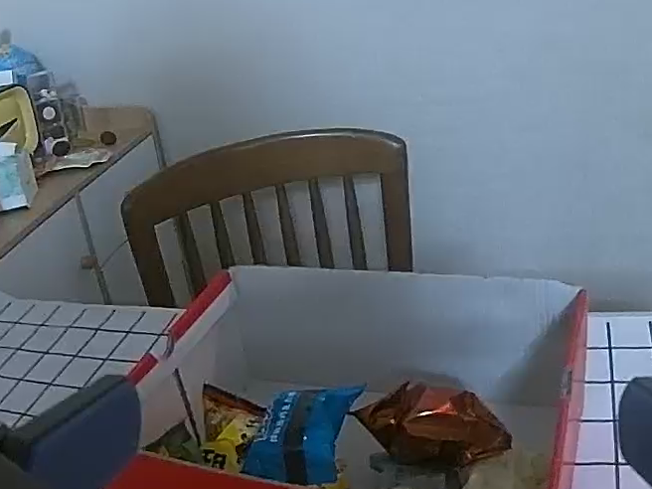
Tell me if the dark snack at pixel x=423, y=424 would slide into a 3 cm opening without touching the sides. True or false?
False.

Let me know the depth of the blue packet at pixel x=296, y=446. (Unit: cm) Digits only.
41.8

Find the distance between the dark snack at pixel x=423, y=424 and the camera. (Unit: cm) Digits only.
41.6

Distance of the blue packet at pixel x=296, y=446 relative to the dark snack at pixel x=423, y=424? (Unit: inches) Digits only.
3.0

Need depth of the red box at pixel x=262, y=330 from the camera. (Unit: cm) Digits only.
58.1

